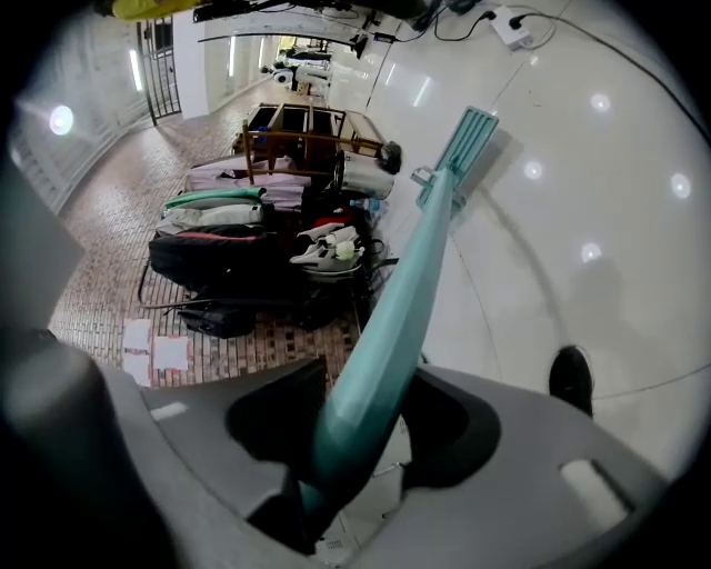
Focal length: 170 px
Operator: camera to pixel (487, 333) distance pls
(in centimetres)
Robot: about 40.4 centimeters
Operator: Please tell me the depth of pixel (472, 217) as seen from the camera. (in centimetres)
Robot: about 44.3 centimeters
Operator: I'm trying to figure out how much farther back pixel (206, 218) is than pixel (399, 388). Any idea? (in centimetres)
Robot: about 53.7 centimeters
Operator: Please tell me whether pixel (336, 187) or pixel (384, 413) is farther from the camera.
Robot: pixel (336, 187)
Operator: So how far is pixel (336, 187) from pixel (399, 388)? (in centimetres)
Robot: about 97.7 centimeters
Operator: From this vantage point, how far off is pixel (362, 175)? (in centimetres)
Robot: about 75.8 centimeters
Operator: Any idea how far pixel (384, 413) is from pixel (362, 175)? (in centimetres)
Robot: about 91.2 centimeters
